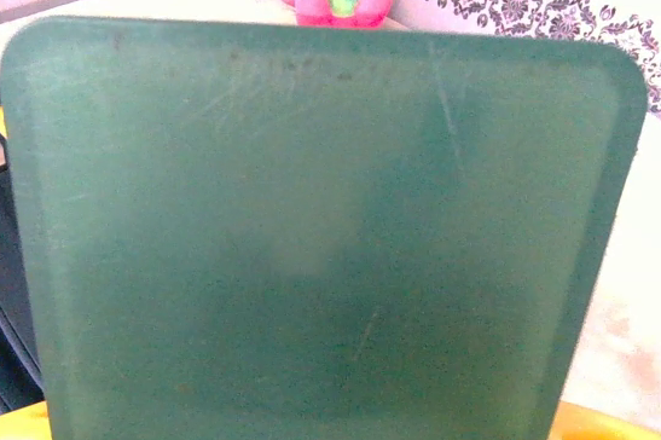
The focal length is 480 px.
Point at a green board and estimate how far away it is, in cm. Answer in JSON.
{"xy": [311, 265], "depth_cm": 5.7}
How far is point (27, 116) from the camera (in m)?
0.053
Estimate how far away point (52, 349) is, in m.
0.062
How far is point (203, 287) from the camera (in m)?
0.059
